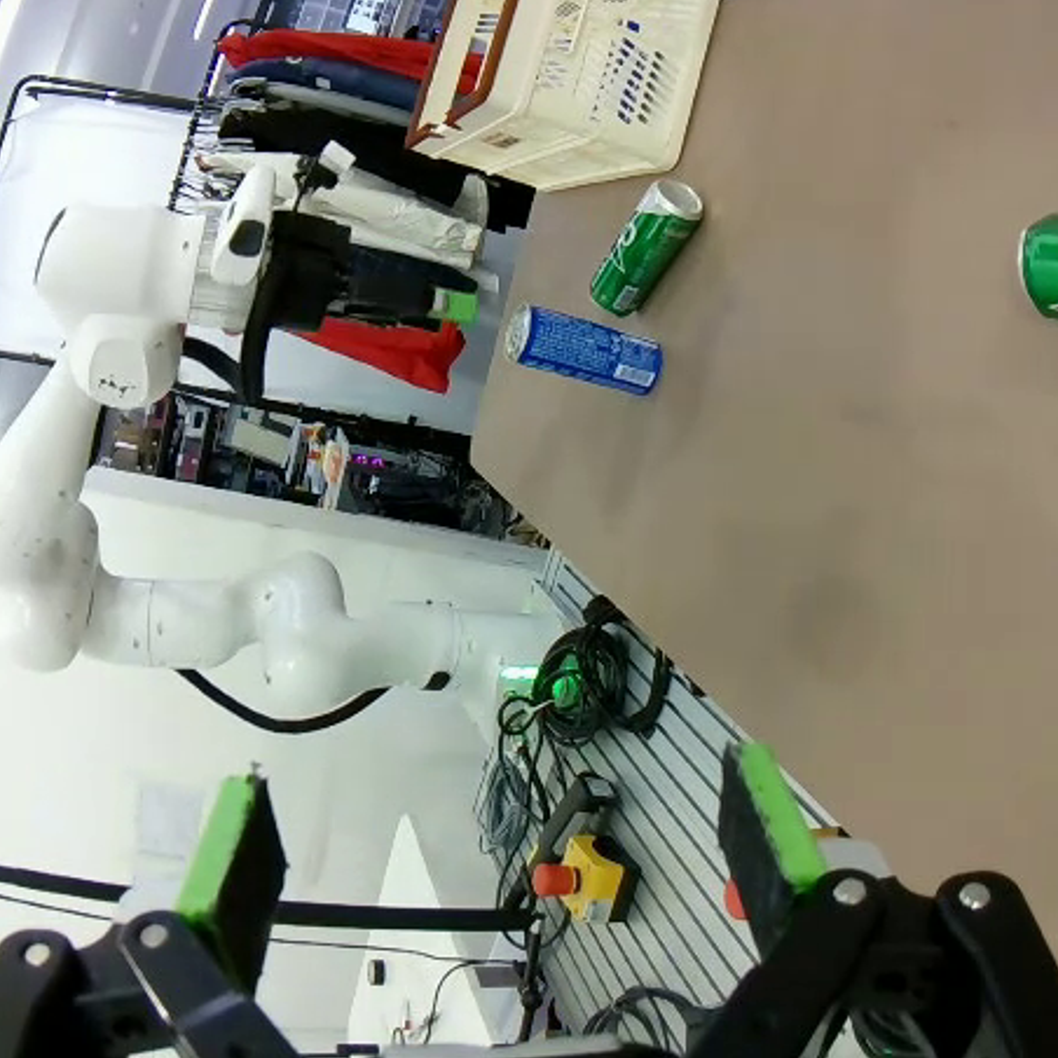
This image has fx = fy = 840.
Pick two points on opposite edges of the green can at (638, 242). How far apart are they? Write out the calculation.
Real size ≈ 5.3 cm
Edge pixels: (621, 232), (670, 263)
Apparent size = √((670 - 621)² + (263 - 232)²) = 58 px
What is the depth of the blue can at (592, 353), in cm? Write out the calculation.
Real size ≈ 13.7 cm
Edge pixels: (509, 329), (657, 373)
Apparent size = √((657 - 509)² + (373 - 329)²) = 154 px
Distance from the camera = focal length · real size / apparent size = 840 · 13.7 / 154 = 74.7 cm
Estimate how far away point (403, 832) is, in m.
1.341
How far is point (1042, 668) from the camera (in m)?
0.338
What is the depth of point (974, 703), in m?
0.373
